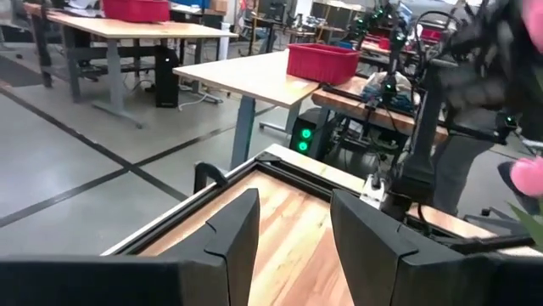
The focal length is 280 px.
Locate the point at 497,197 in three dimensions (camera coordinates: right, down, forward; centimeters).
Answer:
(215.0, 40.4, 260.4)

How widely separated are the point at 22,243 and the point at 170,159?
3.614 ft

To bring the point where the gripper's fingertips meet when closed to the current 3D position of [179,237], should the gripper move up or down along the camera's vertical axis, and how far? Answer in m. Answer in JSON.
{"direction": "down", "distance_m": 0.132}

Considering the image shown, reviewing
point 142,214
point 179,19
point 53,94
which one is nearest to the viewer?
point 142,214

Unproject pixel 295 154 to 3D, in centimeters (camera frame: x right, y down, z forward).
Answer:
(7.1, -0.4, 87.8)

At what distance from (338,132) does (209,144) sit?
1.24m

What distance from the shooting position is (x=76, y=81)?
297.8cm

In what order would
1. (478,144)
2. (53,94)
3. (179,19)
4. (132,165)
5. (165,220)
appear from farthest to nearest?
(179,19) → (53,94) → (132,165) → (478,144) → (165,220)

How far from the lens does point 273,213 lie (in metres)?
0.61

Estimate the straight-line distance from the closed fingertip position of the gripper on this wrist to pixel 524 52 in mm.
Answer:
324

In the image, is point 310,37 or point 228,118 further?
point 310,37

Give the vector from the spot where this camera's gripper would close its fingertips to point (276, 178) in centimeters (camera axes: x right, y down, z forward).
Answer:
(-0.2, 4.4, 62.9)

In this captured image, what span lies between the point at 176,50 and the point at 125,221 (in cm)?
245.6

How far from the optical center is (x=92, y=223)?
5.220 ft

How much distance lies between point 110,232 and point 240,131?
972 millimetres

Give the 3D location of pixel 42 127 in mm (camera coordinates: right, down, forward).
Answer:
(-2057, -245, 2428)

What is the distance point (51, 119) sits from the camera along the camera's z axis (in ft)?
8.48

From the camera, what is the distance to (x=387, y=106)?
163.8cm

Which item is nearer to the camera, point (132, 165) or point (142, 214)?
point (142, 214)

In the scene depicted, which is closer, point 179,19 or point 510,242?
point 510,242

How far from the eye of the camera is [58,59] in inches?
129.95

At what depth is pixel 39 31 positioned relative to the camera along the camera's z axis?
10.099ft

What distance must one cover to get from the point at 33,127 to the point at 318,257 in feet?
9.62

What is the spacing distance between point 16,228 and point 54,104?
1.88m

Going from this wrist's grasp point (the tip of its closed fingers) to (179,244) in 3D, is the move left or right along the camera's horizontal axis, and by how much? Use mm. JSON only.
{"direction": "left", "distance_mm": 32}

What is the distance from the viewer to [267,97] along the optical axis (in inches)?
56.50

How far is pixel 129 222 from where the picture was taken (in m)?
1.65
